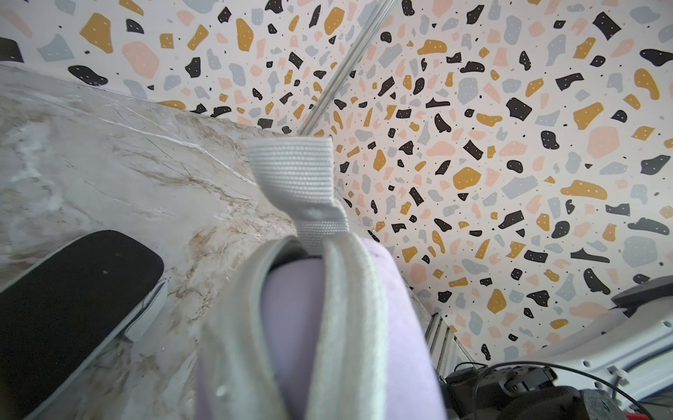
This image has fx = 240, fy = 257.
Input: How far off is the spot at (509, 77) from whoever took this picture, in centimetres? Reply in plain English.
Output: 57.8 centimetres, roughly.
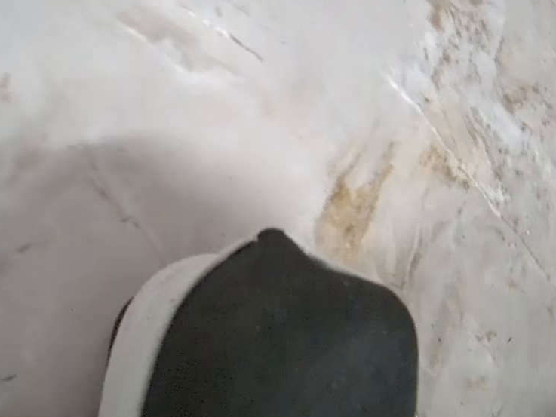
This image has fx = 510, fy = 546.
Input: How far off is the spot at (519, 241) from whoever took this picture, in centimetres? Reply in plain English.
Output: 25.2 centimetres, roughly.
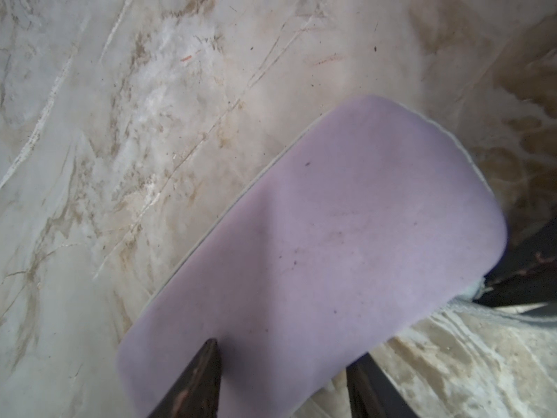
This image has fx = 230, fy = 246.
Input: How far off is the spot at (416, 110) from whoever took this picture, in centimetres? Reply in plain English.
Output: 11.4 centimetres, roughly.
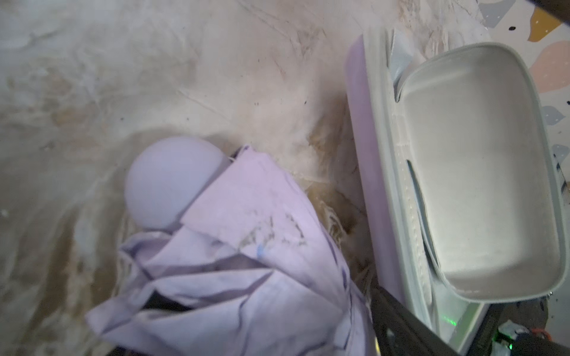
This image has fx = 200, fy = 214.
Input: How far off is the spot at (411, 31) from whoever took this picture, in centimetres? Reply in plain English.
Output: 19.6 centimetres, roughly.
